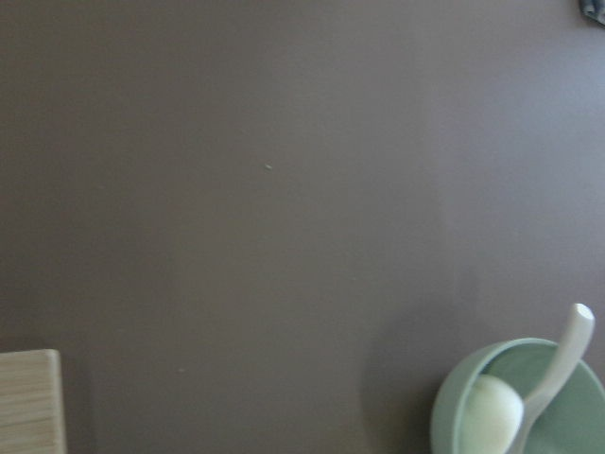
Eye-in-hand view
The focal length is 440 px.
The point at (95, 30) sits 279 mm from the camera.
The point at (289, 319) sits 290 mm from the camera.
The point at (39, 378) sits 227 mm from the camera.
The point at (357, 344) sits 303 mm from the camera.
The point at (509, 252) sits 362 mm from the camera.
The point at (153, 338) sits 261 mm from the camera.
